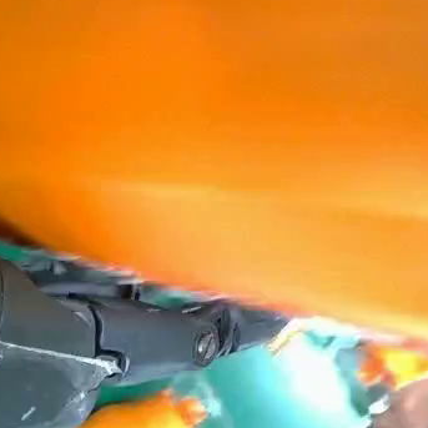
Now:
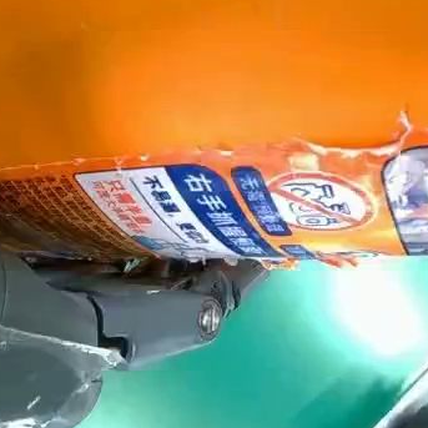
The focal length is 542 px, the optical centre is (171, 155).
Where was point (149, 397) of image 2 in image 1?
out of view
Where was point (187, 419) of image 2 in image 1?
out of view
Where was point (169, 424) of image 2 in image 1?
out of view
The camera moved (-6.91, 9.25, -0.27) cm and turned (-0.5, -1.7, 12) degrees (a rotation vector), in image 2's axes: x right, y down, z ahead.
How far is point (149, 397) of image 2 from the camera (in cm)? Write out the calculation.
In image 1: out of view, so can't triangulate
Depth by eye ≈ 40.8 cm
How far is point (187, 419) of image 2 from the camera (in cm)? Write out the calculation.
In image 1: out of view, so can't triangulate
Depth by eye ≈ 45.0 cm
